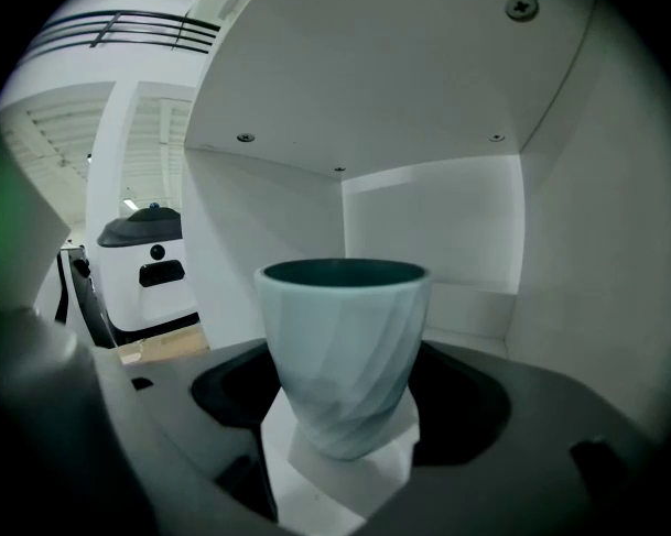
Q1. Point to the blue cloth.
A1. Not in frame

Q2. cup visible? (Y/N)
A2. Y

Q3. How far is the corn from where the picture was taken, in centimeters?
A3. Not in the image

